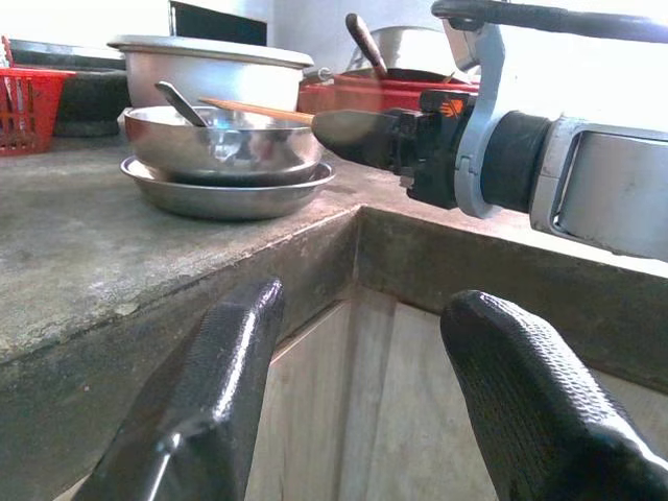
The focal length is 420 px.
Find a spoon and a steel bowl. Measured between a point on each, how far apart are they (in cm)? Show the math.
Spoon: at (172, 96), depth ≈ 27.2 cm
Steel bowl: at (244, 148), depth ≈ 27.2 cm
Difference in the image plane ≈ 5.8 cm
Depth difference = 27.2 - 27.2 = 0.0 cm
Distance = sqrt(difference in the image plane^2 + depth difference^2) = sqrt(5.8^2 + 0.0^2) = 5.8 cm
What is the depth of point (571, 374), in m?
0.065
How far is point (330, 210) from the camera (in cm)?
35.4
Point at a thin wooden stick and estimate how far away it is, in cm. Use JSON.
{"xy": [305, 119], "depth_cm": 31.3}
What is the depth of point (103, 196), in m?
0.337
